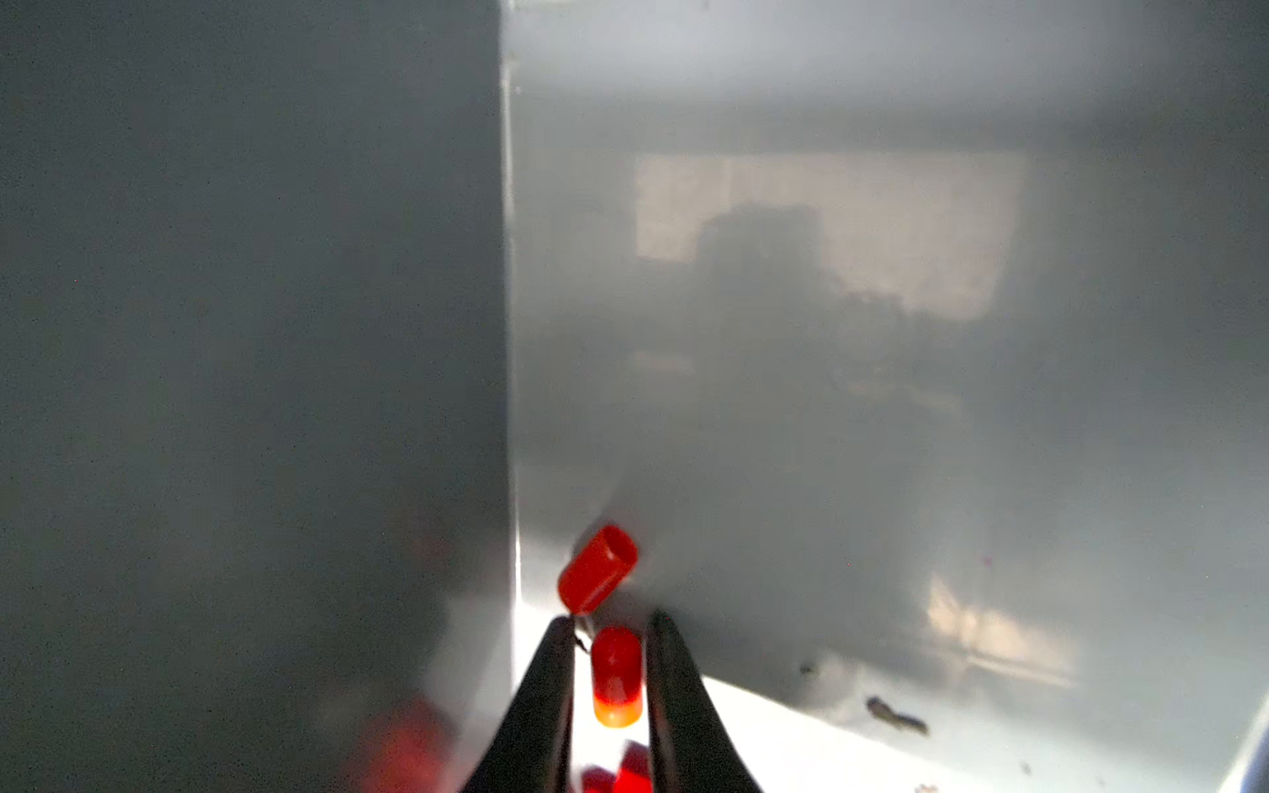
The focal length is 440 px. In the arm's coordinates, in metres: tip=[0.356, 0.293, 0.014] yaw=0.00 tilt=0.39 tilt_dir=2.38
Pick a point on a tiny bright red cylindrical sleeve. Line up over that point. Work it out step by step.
Tiny bright red cylindrical sleeve: pixel (605, 560)
Spot straight below the gripper: (618, 642)
Offset right in the image ≈ -0.002 m
Offset up in the image ≈ 0.018 m
Image right, in the arm's axes = (cos(yaw), sin(yaw)) = (cos(0.00), sin(0.00)) = (1.000, 0.000)
Image up, in the arm's axes = (-sin(yaw), cos(yaw)) = (0.000, 1.000)
Move = offset right * image right + offset up * image up = -0.002 * (1.000, 0.000) + 0.018 * (0.000, 1.000) = (-0.002, 0.018) m
Goal = tip + move = (0.356, 0.293) + (-0.002, 0.018) = (0.354, 0.311) m
Length of the move = sqrt((-0.002)^2 + 0.018^2) = 0.018 m
Lined up before moving (within 0.02 m)? 0.018 < 0.02, so yes
